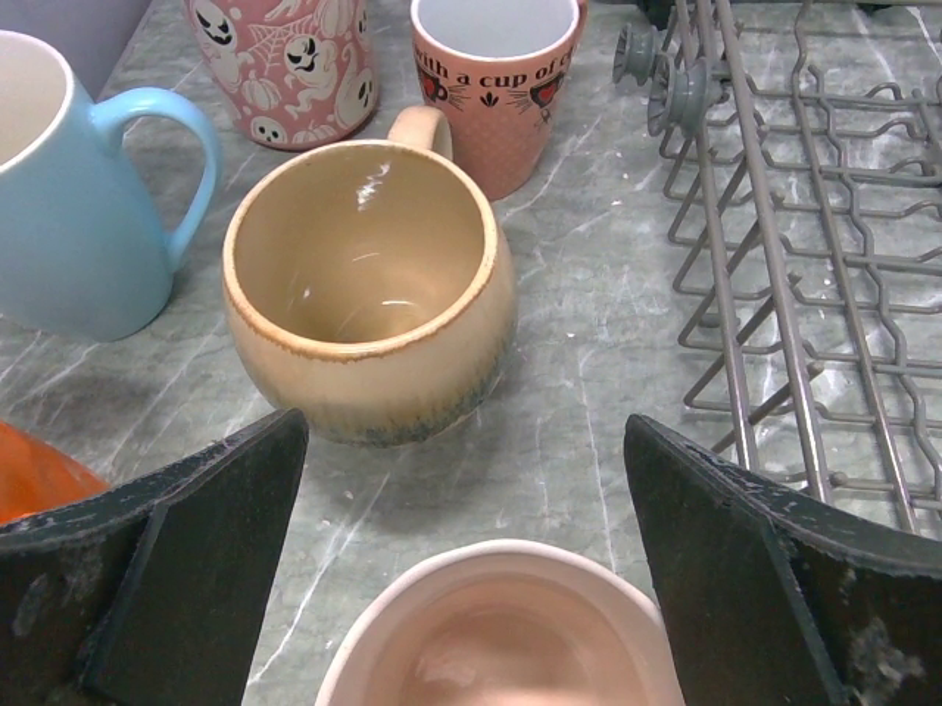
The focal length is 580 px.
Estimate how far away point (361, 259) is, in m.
0.236
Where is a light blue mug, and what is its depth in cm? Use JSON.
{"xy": [90, 258], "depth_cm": 21.4}
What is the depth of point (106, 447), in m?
0.239
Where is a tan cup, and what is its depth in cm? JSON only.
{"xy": [371, 297], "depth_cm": 25.0}
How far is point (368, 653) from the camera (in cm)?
13.9
